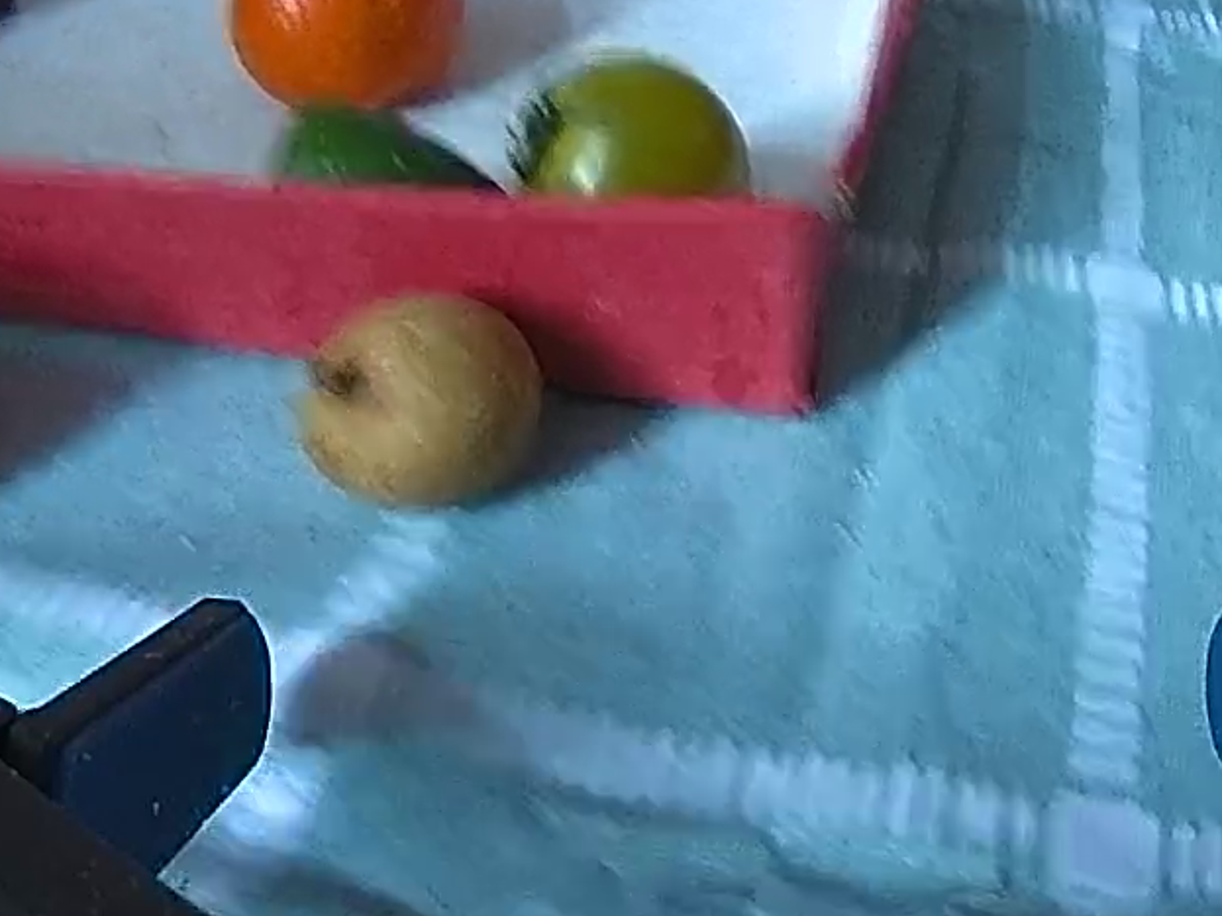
If this photo were mirrored left to right, would the tan round fruit at column 422, row 395 end up on the left half? -> No.
Which way must the camera pan, left or right, for the tan round fruit at column 422, row 395 to arrive at the middle of the frame? -> Left.
